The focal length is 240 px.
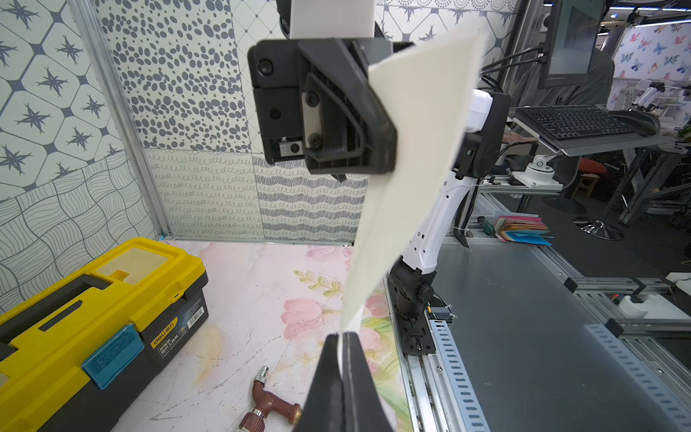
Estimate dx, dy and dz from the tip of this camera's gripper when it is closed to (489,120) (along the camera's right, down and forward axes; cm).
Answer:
(23.0, -18.1, 28.1)

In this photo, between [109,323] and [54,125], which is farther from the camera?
[54,125]

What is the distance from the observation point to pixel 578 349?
0.53 m

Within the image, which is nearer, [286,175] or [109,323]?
[109,323]

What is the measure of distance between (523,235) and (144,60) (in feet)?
4.02

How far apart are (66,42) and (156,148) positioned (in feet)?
0.87

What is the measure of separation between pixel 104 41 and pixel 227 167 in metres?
0.39

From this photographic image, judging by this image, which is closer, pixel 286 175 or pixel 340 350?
pixel 340 350

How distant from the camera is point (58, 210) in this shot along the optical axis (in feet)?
1.76

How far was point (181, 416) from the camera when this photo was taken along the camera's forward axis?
407mm

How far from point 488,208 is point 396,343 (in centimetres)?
77.1

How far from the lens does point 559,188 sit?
3.792 feet

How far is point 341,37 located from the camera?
0.464 ft

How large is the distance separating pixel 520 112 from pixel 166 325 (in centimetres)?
90.0

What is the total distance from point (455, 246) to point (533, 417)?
0.45 meters

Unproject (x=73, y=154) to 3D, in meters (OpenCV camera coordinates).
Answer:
(-0.625, -0.121, 0.565)

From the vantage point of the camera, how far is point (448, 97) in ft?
0.16

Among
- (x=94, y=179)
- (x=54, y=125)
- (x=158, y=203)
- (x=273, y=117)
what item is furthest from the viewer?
(x=158, y=203)

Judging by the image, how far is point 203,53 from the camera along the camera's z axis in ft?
2.00

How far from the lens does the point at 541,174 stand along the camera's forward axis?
3.842ft

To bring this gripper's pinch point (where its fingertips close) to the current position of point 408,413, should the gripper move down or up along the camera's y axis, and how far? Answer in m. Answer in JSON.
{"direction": "down", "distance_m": 0.283}

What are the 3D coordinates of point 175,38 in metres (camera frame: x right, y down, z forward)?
(-0.409, -0.397, 0.597)

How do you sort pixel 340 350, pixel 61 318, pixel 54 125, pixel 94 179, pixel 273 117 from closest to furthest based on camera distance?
pixel 340 350, pixel 273 117, pixel 61 318, pixel 54 125, pixel 94 179

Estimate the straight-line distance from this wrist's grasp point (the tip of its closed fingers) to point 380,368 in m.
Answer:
0.47

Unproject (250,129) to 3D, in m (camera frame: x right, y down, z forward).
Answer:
(-0.260, -0.218, 0.699)

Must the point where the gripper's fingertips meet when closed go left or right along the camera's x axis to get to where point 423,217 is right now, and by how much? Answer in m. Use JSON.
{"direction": "right", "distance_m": 0.022}

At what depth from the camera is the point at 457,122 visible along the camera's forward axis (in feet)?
0.15
